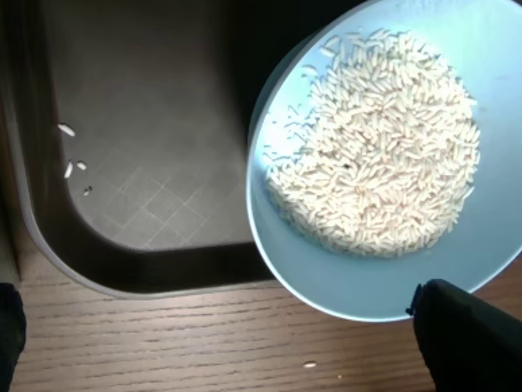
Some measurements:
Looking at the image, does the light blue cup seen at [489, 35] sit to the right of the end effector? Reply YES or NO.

YES

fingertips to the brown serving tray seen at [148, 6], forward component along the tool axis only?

9.7 centimeters

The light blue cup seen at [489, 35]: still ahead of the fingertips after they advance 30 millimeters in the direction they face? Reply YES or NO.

YES

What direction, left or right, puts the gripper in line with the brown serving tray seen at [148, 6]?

left

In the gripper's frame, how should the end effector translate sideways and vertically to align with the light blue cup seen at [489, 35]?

right 9.7 centimeters; up 4.1 centimeters

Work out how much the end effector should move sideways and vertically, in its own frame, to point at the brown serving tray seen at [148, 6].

left 2.4 centimeters; up 4.9 centimeters

